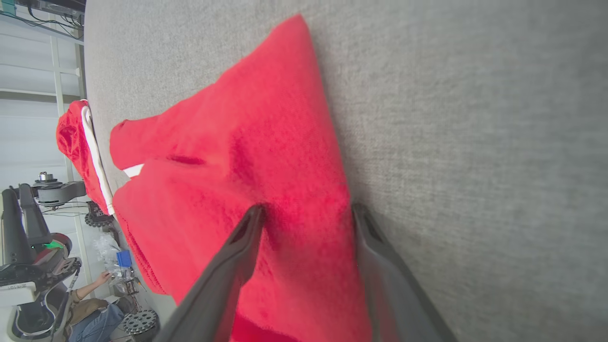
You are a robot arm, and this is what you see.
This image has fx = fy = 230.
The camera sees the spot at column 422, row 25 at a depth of 0.065 m.
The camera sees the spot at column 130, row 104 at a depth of 0.234 m.
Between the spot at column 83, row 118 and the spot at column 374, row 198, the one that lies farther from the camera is the spot at column 83, row 118.
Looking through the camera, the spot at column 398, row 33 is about 0.069 m away.
